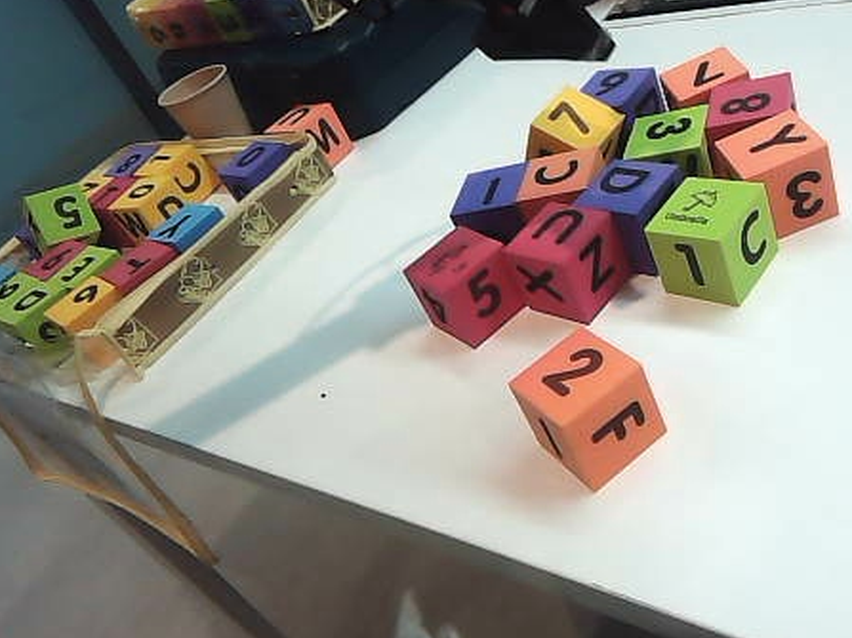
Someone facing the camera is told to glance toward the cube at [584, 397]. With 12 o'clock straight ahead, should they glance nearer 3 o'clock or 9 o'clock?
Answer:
9 o'clock
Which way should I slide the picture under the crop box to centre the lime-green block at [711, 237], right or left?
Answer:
left
